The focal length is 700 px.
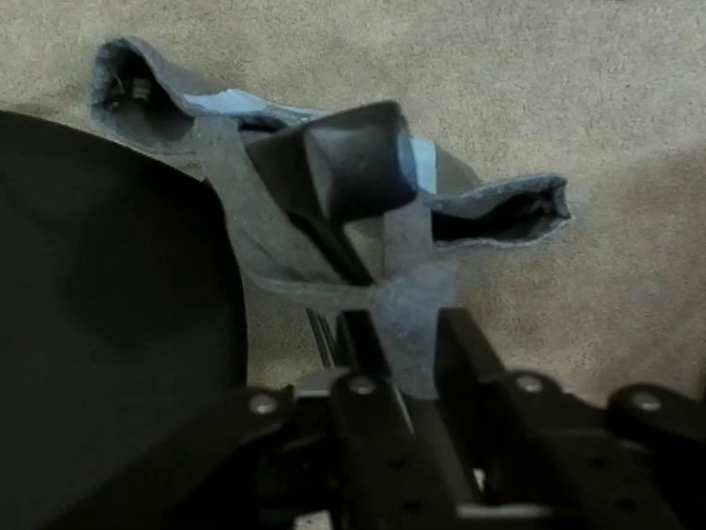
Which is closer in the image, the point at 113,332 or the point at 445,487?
the point at 445,487

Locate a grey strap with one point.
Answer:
(262, 240)

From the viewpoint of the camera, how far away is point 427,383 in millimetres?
187

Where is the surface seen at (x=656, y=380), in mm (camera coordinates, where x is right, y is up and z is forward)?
(468, -181, 1130)

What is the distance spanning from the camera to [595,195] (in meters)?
1.067

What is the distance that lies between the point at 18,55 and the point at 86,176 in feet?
1.717

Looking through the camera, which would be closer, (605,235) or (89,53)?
(89,53)

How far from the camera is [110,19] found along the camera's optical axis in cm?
98.2

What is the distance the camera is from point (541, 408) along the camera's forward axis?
12.2 cm

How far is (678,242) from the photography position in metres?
1.086

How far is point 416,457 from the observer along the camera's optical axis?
0.326ft

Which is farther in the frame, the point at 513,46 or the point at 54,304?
the point at 513,46

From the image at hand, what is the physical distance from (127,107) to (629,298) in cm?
88.3

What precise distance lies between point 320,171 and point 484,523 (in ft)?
0.299

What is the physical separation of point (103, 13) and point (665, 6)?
779 mm

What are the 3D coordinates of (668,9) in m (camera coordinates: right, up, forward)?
(0.426, 0.348, 1.018)

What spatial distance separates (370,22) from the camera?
100.2 cm

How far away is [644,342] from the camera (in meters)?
1.117
